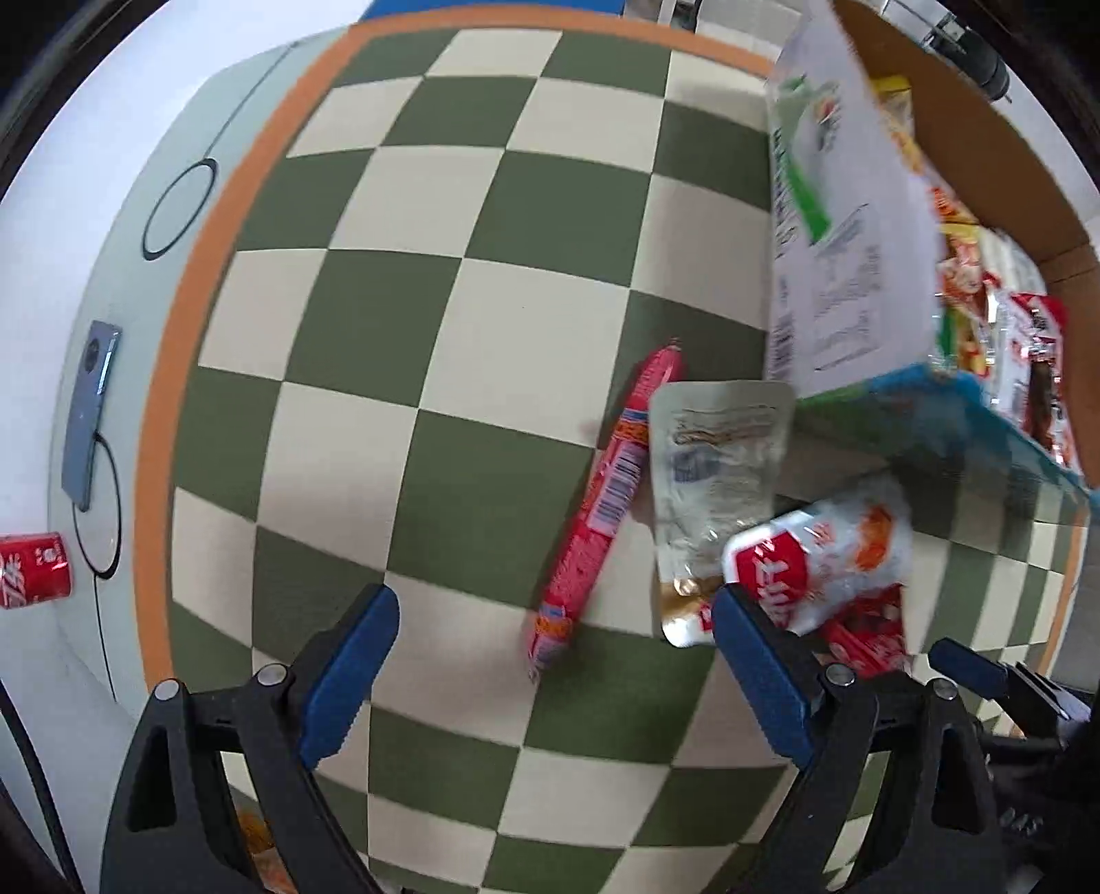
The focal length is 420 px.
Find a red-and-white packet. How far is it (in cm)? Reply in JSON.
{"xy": [609, 494], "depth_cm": 17.2}
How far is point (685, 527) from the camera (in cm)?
17.5
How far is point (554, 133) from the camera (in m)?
0.181
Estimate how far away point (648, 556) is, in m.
0.182
